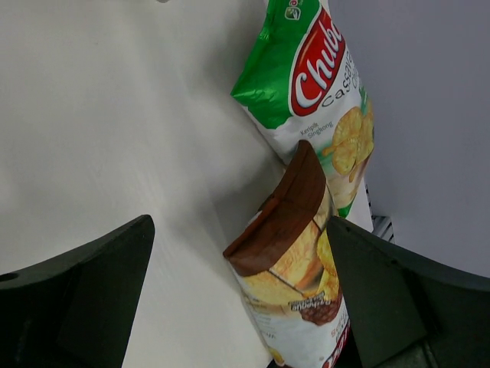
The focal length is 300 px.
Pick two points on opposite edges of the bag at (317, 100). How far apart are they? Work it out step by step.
True size ≈ 12.8 cm
Edges: (267, 139), (356, 70)
Apparent size = sqrt((356 - 267)^2 + (139 - 70)^2) = 113 px
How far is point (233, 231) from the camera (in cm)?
32.3
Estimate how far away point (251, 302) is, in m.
0.314
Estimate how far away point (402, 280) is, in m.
0.082
